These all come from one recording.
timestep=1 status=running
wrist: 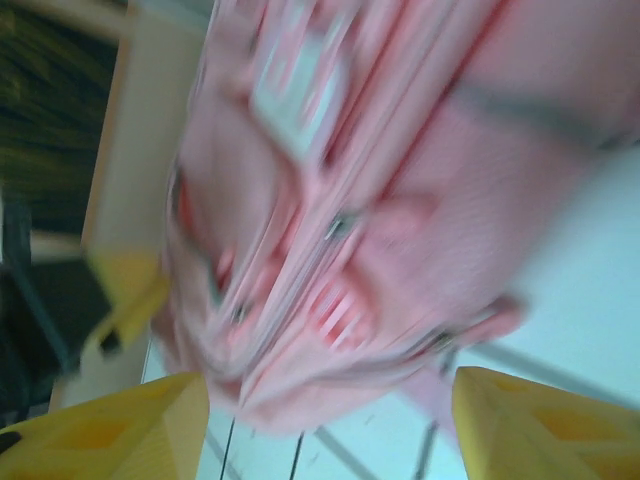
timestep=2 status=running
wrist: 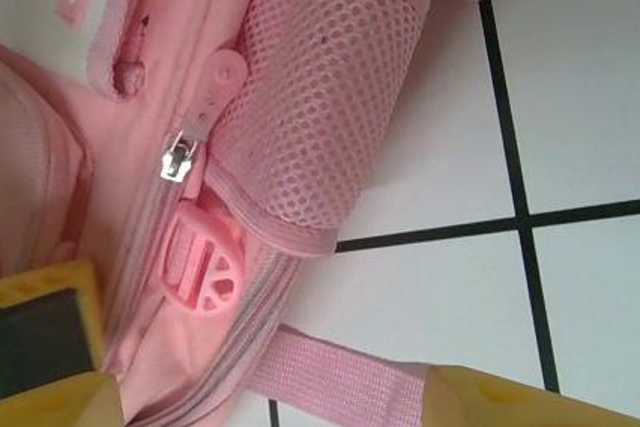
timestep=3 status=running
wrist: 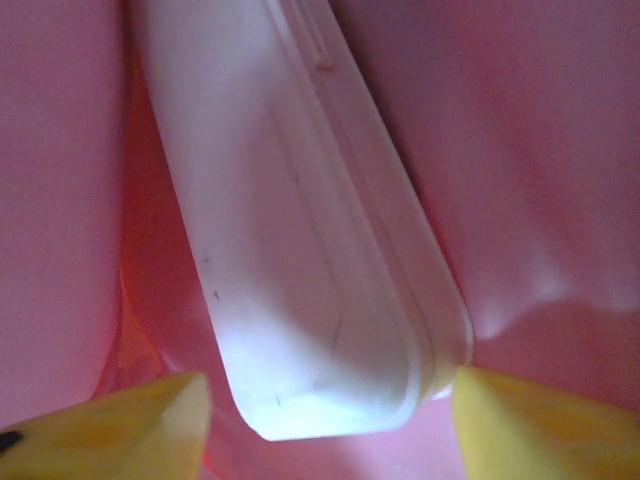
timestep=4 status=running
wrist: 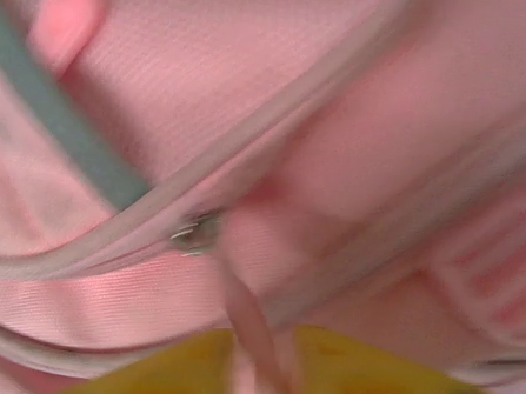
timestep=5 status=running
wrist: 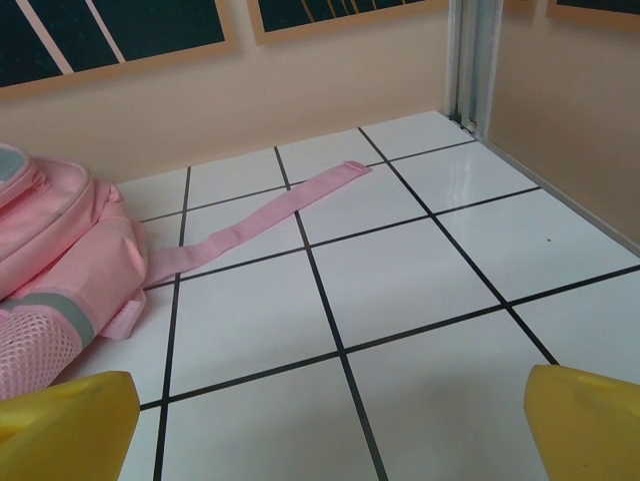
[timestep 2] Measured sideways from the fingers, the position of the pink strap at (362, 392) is 3 cm to the right.
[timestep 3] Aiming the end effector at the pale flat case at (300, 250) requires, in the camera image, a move up.
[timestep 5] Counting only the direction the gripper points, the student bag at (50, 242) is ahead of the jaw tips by 16 cm.
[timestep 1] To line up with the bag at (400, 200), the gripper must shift right.
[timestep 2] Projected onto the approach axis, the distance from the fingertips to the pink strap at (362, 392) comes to 8 cm.
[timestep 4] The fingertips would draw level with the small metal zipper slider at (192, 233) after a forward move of 3 cm.
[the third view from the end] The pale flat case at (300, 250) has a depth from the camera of 10 cm.
